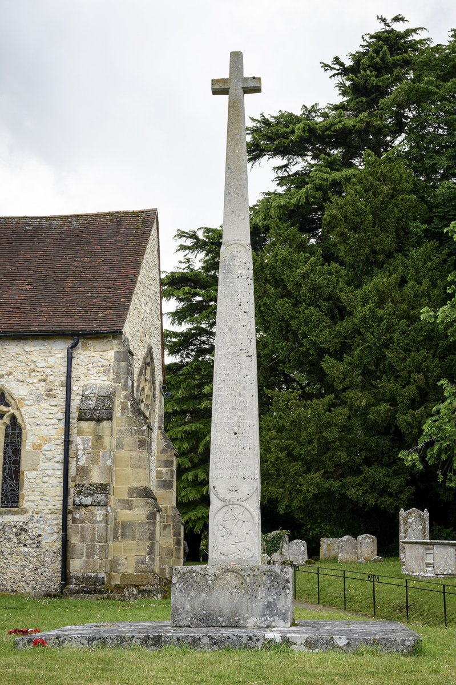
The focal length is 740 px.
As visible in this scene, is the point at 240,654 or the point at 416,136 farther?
the point at 416,136

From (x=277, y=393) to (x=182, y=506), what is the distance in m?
6.24

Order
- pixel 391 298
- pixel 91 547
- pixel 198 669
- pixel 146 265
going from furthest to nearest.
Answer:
pixel 391 298, pixel 146 265, pixel 91 547, pixel 198 669

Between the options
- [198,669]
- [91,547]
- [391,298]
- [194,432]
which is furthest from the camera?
[194,432]

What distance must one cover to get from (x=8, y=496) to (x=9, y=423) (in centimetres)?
154

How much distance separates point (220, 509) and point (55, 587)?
8731 millimetres

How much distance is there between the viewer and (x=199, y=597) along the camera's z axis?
22.4 feet

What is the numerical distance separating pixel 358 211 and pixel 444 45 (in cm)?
791

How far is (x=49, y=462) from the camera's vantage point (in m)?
15.3

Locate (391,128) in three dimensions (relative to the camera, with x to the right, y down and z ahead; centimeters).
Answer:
(636, -833, 2884)

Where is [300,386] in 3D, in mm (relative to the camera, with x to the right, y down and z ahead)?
(2760, 1684, 28172)

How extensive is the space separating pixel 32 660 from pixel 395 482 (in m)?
17.6

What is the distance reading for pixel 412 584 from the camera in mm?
14992

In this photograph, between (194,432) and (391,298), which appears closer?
(391,298)

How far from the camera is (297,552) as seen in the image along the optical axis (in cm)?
2181

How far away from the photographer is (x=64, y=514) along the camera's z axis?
14.9 metres

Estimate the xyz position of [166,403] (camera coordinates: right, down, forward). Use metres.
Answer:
(-2.42, 2.41, 29.36)

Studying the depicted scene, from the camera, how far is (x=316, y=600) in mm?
16047

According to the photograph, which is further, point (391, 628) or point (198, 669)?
point (391, 628)

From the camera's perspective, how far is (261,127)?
100 feet

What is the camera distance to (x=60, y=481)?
15133mm

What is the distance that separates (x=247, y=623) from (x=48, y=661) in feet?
5.95

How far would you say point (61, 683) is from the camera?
5.25 meters
